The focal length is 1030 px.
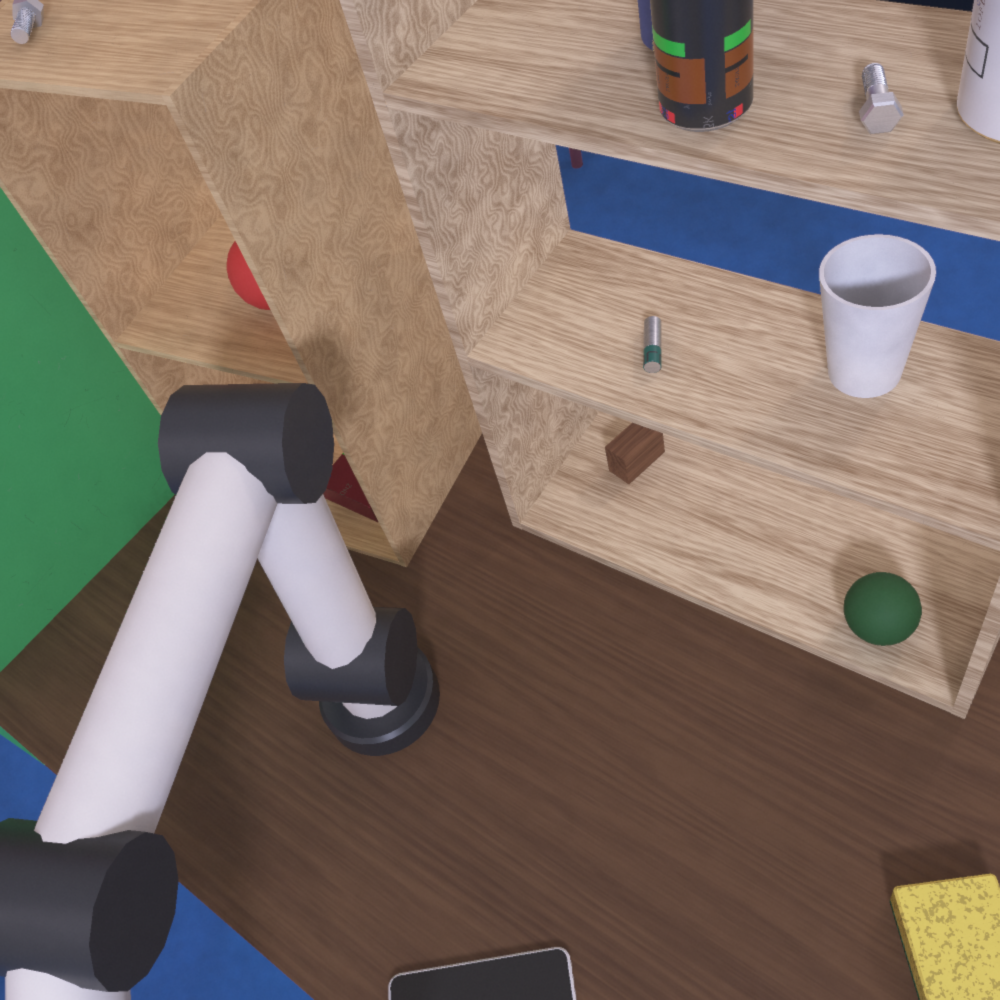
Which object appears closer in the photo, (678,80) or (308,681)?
(678,80)

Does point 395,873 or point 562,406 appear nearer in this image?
point 395,873

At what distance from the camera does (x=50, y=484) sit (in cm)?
105.5

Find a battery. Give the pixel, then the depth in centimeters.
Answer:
[652,344], 81.3 centimeters

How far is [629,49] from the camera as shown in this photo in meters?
0.644

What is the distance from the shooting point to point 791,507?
100.8cm

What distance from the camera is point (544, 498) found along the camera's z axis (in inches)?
42.29

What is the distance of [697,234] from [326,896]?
1.828 m

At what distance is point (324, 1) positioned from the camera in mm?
748

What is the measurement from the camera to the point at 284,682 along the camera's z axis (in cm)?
101.8

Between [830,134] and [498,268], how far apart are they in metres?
0.352

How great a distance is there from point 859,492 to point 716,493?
1.065ft

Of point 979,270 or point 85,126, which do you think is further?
point 979,270

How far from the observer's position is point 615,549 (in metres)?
1.020

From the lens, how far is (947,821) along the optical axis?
0.820 metres

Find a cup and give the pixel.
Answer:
(866, 331)

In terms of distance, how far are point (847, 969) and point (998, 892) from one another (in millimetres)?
124

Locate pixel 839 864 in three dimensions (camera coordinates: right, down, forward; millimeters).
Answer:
(270, 290, 817)

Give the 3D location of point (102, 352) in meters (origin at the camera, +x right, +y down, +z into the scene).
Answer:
(-0.404, -0.150, 1.044)
